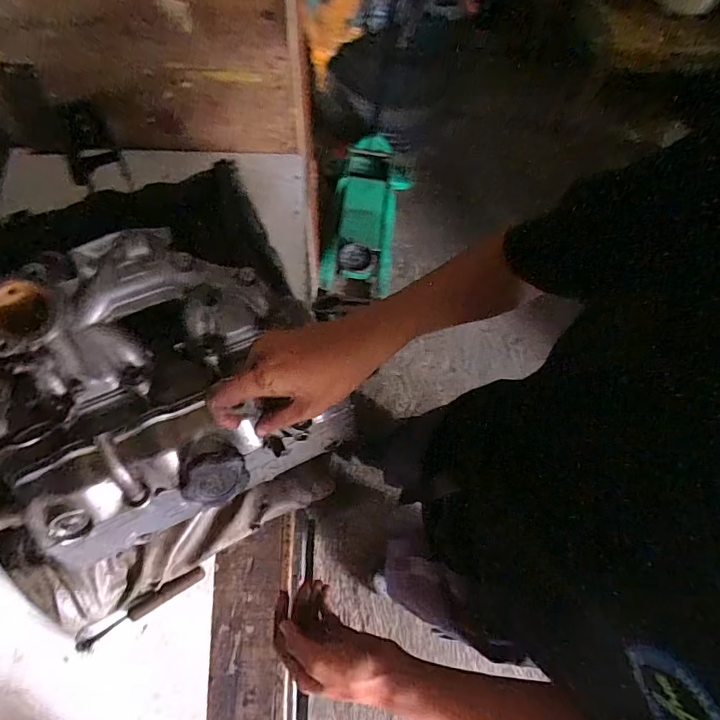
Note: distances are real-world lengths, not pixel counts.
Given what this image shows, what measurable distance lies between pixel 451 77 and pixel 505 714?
174.0 centimetres

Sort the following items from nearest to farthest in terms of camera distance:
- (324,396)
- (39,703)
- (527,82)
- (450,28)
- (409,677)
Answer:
(324,396) < (409,677) < (39,703) < (450,28) < (527,82)

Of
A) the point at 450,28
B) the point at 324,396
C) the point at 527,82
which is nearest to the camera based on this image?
the point at 324,396

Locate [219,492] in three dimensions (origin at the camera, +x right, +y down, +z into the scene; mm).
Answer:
(-135, 127, 448)

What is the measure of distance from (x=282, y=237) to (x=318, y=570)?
0.913 m

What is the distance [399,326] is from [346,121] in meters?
1.548

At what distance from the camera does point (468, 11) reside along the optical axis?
1.380m

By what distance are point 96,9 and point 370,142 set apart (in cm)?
113.4

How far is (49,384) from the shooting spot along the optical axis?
17.16 inches

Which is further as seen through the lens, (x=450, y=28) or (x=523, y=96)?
(x=523, y=96)

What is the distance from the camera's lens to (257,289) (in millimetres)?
489

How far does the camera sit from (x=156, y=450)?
431 millimetres

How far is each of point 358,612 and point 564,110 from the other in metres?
1.706

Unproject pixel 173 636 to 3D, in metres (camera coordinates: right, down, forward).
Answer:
(-0.254, 0.375, 0.637)

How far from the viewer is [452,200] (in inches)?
64.66

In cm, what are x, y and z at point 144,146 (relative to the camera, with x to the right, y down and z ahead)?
(-41.1, -40.6, 89.3)

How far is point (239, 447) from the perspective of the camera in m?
0.456

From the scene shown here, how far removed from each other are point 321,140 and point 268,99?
975 millimetres

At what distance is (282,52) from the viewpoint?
748mm

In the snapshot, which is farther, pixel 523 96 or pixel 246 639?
pixel 523 96

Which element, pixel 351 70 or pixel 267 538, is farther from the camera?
pixel 351 70

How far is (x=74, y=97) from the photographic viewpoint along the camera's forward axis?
0.794 metres

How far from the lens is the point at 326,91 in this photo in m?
1.599
